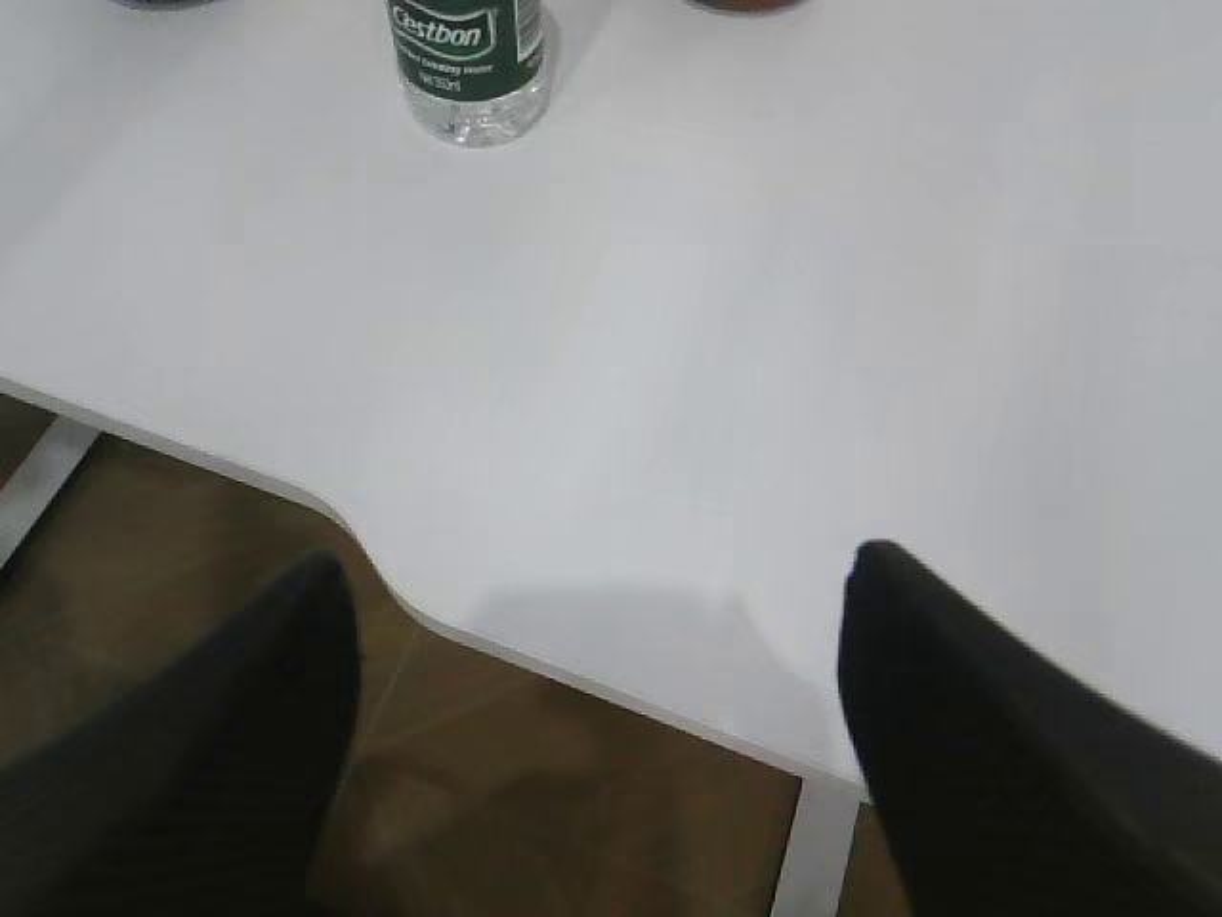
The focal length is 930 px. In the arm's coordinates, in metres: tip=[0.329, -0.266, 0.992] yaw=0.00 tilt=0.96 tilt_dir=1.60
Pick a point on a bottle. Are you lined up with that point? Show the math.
Bottle: at (468, 58)
Going straight down, the gripper lands at: (618, 809)
Offset right in the picture ≈ -0.046 m
Offset up in the picture ≈ 0.233 m
Picture right, in the arm's axes = (cos(yaw), sin(yaw)) = (cos(0.00), sin(0.00)) = (1.000, 0.000)
Picture up, in the arm's axes = (-sin(yaw), cos(yaw)) = (0.000, 1.000)
Move = offset right × picture right + offset up × picture up = -0.046 × (1.000, 0.000) + 0.233 × (0.000, 1.000) = (-0.046, 0.233) m
Goal = tip + move = (0.329, -0.266) + (-0.046, 0.233) = (0.283, -0.033) m
Distance to move = √((-0.046)² + 0.233²) = 0.237 m
Lined up (within 0.02 m)? 0.237 ≥ 0.02, so no
